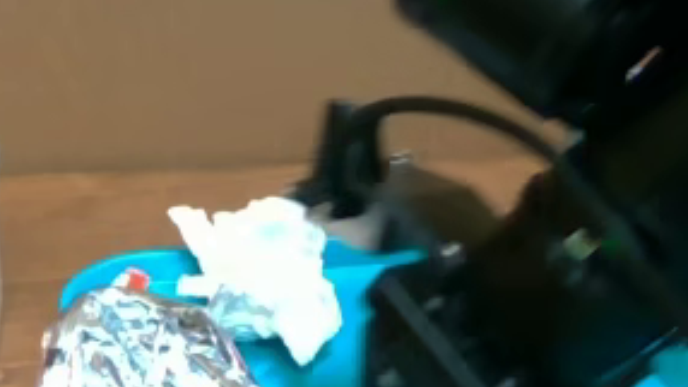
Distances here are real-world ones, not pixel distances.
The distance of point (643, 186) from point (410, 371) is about 8.2 cm.
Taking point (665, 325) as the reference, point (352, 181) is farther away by 5.6 cm.
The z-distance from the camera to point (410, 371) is 24.2 cm.
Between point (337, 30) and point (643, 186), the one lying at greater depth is point (337, 30).
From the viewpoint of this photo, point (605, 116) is 23.1 cm away.
